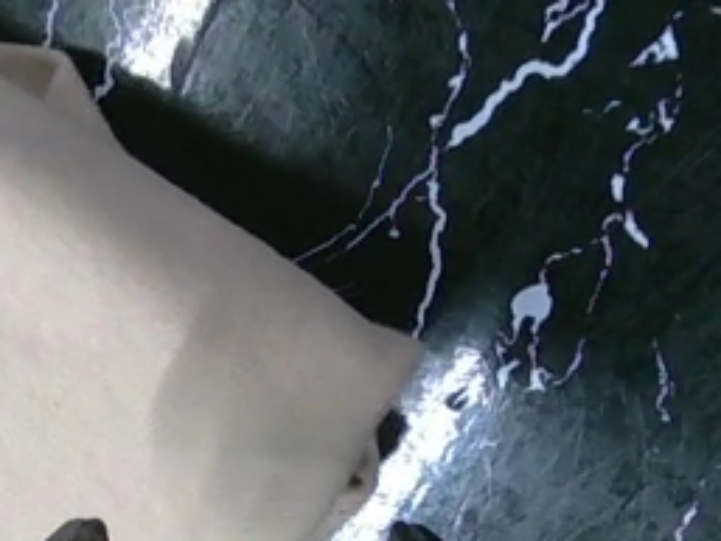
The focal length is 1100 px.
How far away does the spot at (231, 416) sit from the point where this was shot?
15.7 cm
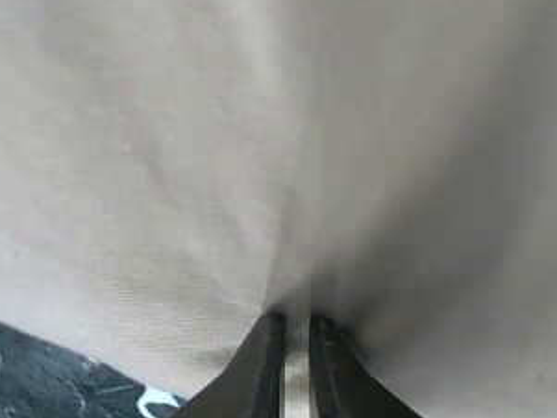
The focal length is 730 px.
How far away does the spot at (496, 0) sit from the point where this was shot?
10.9 cm
